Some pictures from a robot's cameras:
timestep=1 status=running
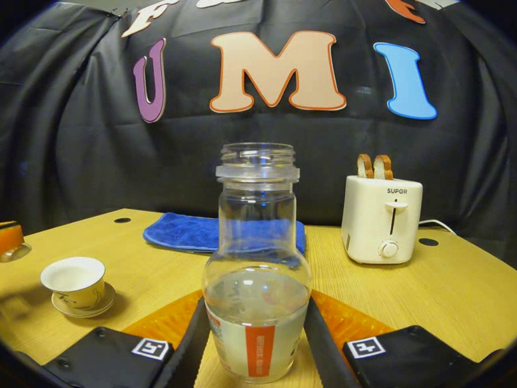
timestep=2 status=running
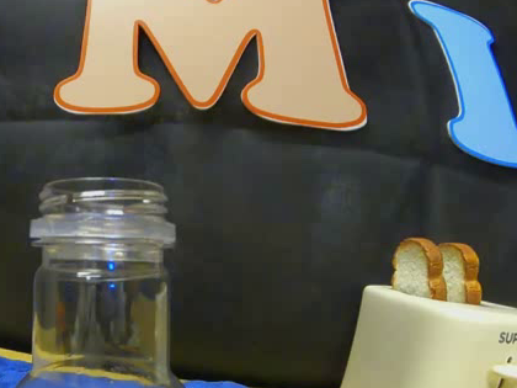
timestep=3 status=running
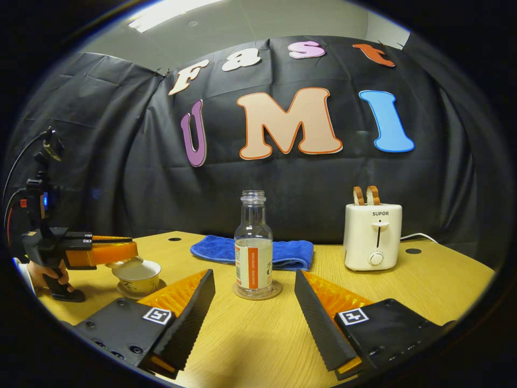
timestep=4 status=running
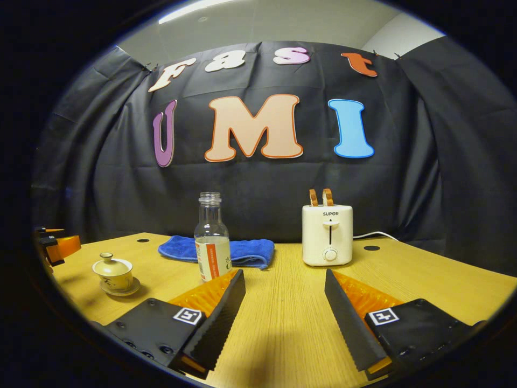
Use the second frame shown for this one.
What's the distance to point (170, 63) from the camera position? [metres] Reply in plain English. 0.443 m.
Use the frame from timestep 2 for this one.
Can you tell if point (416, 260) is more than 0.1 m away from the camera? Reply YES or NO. YES
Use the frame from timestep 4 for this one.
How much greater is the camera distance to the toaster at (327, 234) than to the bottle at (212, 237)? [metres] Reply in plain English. That's about 0.076 m.
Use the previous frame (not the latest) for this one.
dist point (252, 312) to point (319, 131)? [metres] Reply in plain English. That's roughly 0.592 m.
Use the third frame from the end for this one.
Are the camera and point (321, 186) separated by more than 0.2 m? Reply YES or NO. YES
